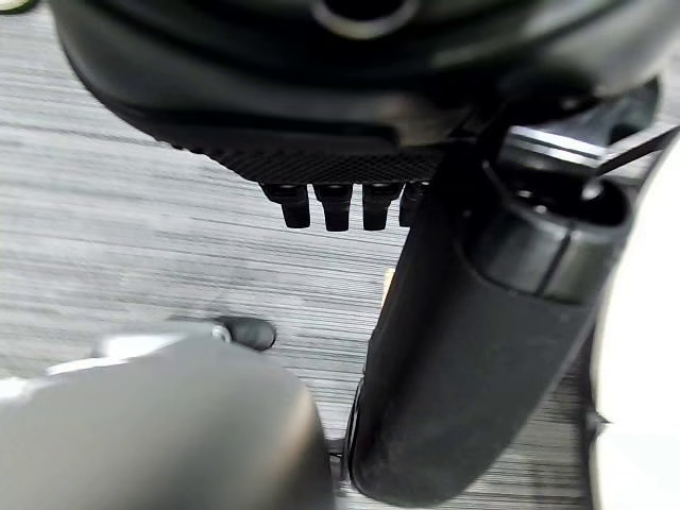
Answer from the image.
1. Depth-wise, how much farther is point (274,294) than point (196,360), in millimetres?
approx. 458 millimetres
2. i need the depth for point (149,431)
Answer in millimetres.
approx. 149 millimetres
3. Would point (142,224) be farther from the viewpoint than point (218,489)? (yes/no)
yes
4. Estimate the camera's range to point (375,281). Answer in millimetres.
approx. 640 millimetres
5. How far away does point (274,415) sit from the point where this was shot, in millimetres?
approx. 139 millimetres
6. Please determine how far apart point (149,431) and point (142,224) are. Answer in millimetres.
approx. 572 millimetres
